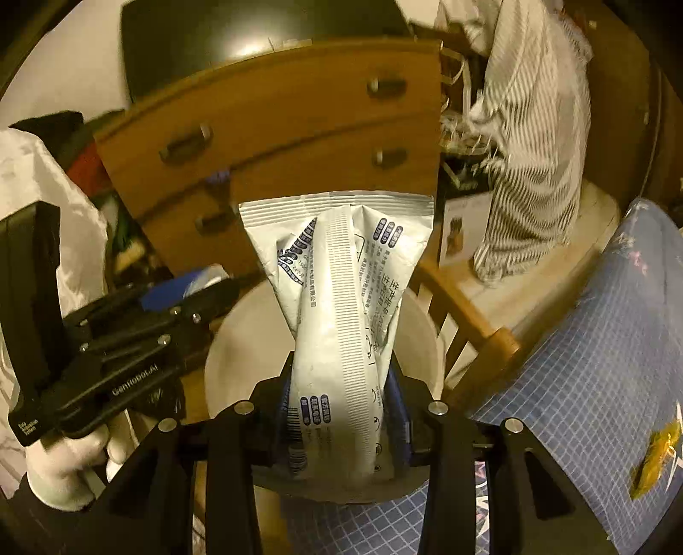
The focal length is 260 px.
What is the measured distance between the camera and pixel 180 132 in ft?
1.09

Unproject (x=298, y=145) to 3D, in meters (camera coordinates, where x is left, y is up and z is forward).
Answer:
(0.085, 0.293, 0.462)

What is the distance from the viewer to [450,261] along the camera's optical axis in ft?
3.10

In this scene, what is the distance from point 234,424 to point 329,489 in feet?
0.14

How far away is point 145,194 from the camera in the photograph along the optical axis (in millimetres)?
372

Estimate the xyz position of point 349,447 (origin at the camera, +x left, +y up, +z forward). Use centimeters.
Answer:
(-0.3, -5.2, 7.7)

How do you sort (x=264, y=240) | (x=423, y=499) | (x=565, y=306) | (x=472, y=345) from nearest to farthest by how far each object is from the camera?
(x=264, y=240)
(x=423, y=499)
(x=472, y=345)
(x=565, y=306)

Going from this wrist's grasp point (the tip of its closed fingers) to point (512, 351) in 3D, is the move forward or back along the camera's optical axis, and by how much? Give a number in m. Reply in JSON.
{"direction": "forward", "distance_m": 0.083}

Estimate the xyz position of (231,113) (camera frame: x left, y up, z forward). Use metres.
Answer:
(0.194, 0.315, 0.354)

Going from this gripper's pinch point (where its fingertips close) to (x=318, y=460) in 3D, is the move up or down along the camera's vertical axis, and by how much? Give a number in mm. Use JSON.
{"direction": "down", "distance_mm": 20}

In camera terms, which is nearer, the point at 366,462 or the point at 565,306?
the point at 366,462

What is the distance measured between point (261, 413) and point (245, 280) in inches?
23.72

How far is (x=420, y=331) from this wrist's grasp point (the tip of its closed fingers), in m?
0.12

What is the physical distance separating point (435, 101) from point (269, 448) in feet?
2.35

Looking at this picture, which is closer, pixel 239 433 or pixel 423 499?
pixel 239 433

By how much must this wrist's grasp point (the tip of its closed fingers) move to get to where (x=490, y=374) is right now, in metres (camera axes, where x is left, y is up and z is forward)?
(-0.158, -0.051, 0.110)

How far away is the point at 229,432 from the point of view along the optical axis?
0.202 feet

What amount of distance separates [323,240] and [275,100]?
0.45m

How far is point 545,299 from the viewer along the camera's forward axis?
0.82 m

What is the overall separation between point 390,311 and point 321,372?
33 mm

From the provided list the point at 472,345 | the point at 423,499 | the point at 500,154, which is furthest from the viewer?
the point at 500,154

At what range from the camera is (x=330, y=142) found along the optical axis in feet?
1.59

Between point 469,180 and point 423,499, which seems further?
point 469,180

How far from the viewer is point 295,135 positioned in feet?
1.46

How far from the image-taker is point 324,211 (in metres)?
0.10

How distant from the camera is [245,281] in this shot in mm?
635

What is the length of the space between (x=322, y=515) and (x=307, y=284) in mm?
256
